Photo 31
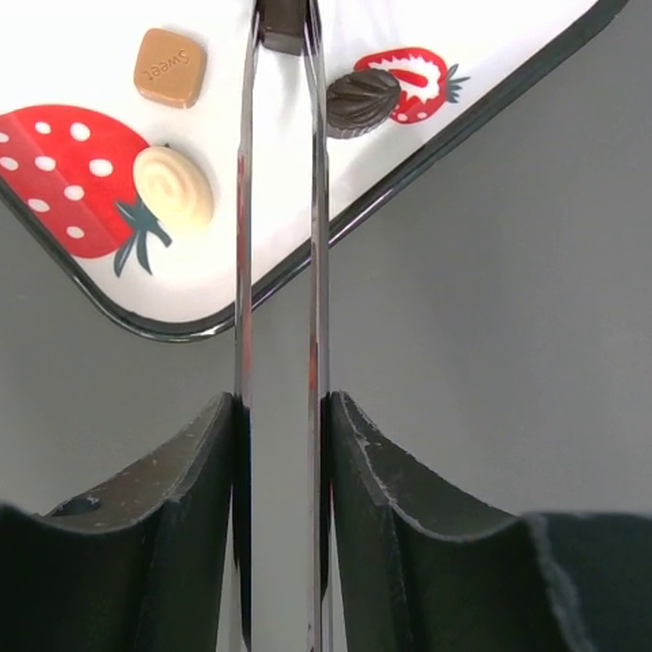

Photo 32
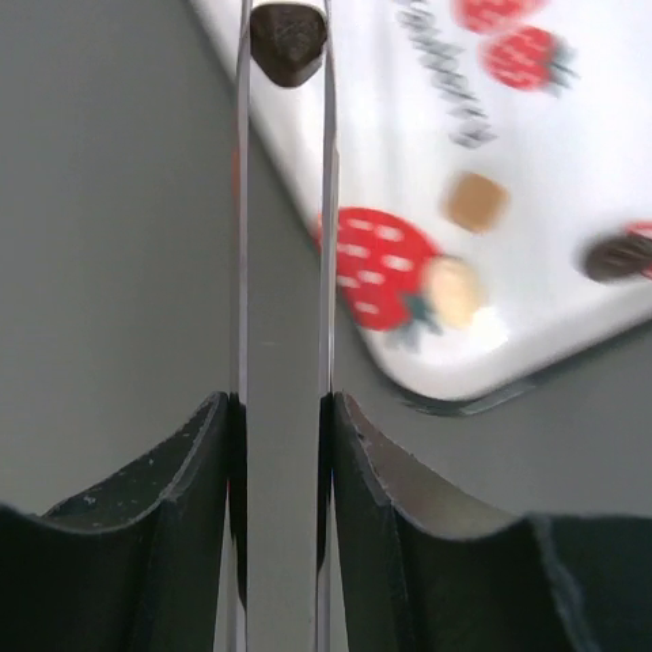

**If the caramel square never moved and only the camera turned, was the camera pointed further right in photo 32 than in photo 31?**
No.

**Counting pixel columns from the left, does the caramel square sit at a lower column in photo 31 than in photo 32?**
Yes.

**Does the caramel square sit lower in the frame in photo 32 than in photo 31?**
Yes.

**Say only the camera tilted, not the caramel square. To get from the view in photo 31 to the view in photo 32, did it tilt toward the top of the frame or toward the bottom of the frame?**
Toward the top of the frame.

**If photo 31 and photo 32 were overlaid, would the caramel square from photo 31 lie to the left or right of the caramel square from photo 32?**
Left.

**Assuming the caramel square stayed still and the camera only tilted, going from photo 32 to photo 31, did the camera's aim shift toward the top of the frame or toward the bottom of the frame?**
Toward the bottom of the frame.

